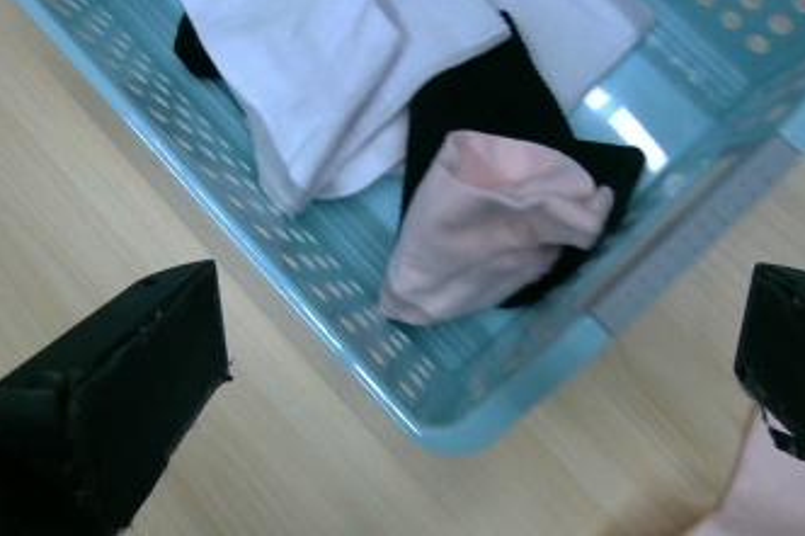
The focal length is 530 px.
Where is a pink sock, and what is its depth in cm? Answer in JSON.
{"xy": [488, 226], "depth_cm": 18.3}
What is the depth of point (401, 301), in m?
0.214
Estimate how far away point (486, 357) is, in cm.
21.3
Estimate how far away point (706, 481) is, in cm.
23.1
